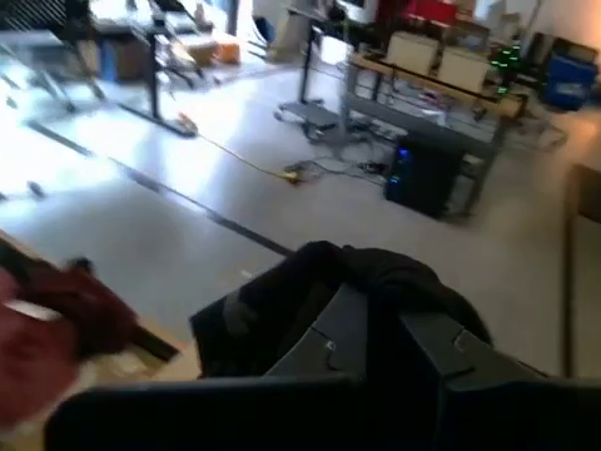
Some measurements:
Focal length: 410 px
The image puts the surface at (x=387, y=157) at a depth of 3.53 metres.
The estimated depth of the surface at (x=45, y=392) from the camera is 0.54 metres.
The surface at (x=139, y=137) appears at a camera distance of 3.17 metres.
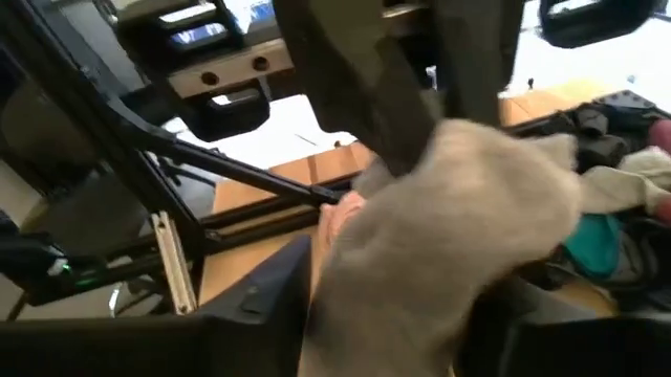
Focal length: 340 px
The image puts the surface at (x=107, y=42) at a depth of 2.02 metres.
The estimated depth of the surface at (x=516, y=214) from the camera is 0.06 metres.
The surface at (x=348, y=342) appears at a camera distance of 0.08 metres.
